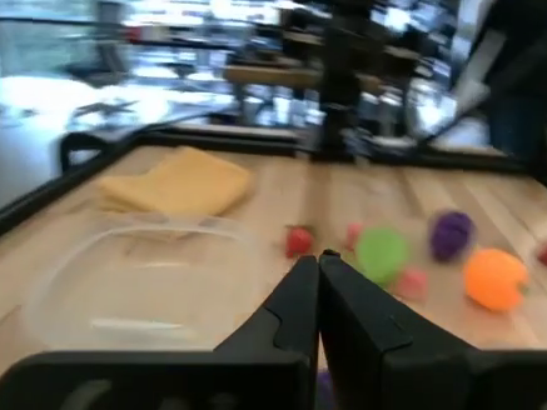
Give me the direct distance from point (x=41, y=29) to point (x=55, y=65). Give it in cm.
35.7
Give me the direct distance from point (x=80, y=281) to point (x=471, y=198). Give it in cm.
53.8
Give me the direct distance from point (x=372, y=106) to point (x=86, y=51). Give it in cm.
415.8
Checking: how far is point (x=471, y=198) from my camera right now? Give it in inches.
24.0
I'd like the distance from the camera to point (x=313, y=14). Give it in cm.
52.3
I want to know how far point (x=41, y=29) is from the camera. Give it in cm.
405.4
